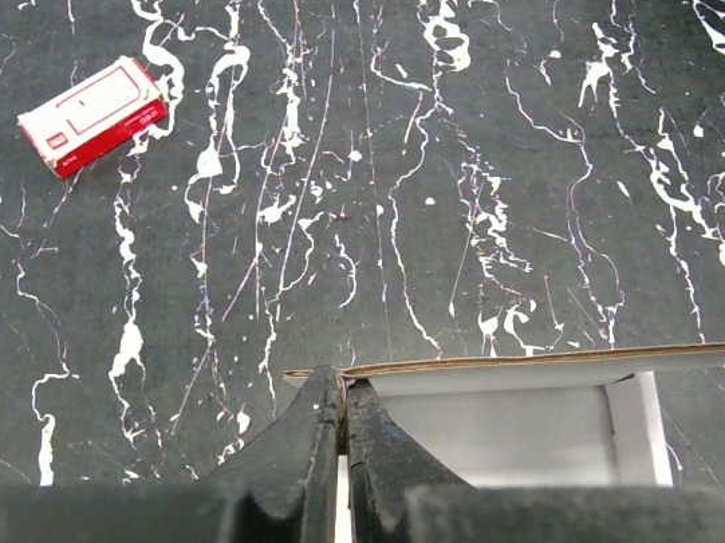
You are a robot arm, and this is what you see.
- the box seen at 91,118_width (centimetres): 4.1
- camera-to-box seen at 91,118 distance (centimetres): 31.1
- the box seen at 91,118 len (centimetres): 7.2
